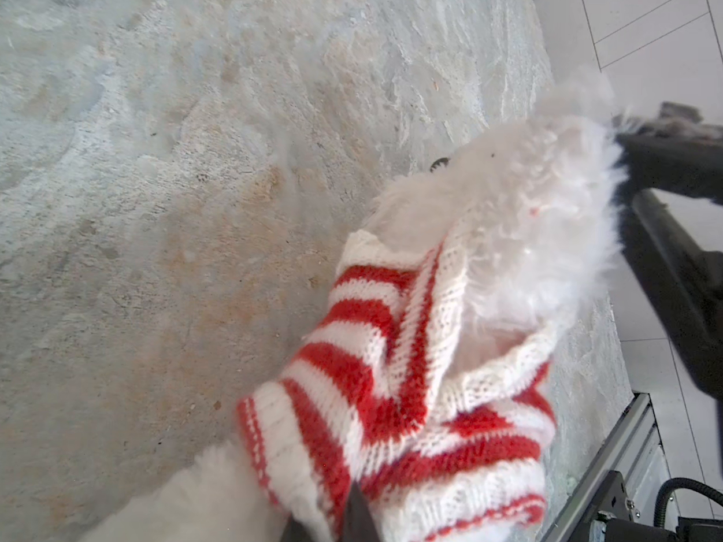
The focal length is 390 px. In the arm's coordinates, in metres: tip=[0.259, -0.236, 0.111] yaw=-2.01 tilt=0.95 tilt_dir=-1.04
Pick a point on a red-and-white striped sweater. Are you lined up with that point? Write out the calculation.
Red-and-white striped sweater: at (392, 380)
Spot straight below the gripper: (177, 456)
Offset right in the image ≈ 0.011 m
Offset up in the image ≈ 0.027 m
Image right, in the arm's axes = (cos(yaw), sin(yaw)) = (cos(-2.01), sin(-2.01)) = (-0.425, -0.905)
Image up, in the arm's axes = (-sin(yaw), cos(yaw)) = (0.905, -0.425)
Move = offset right · image right + offset up · image up = 0.011 · (-0.425, -0.905) + 0.027 · (0.905, -0.425) = (0.020, -0.021) m
Goal = tip + move = (0.259, -0.236) + (0.020, -0.021) = (0.279, -0.257) m
Distance to move = √(0.020² + (-0.021)²) = 0.029 m
Lined up (within 0.02 m)? 0.029 ≥ 0.02, so no
